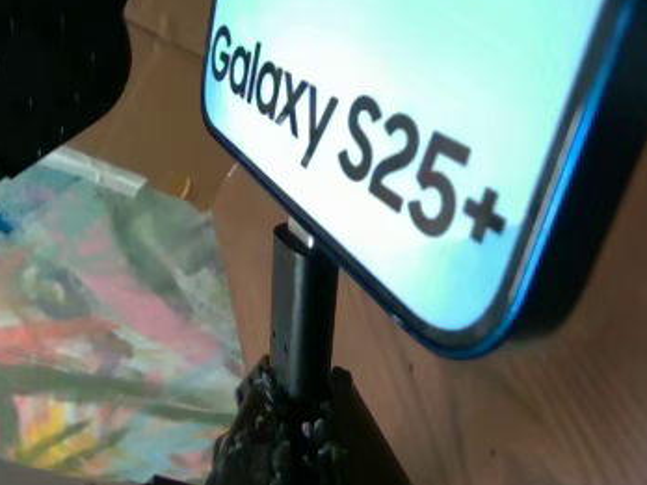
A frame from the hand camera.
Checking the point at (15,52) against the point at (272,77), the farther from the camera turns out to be the point at (15,52).
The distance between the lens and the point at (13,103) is 17 cm.
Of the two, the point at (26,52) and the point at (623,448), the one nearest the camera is the point at (26,52).
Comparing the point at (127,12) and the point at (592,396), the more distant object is the point at (127,12).
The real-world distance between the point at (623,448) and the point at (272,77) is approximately 32 cm.
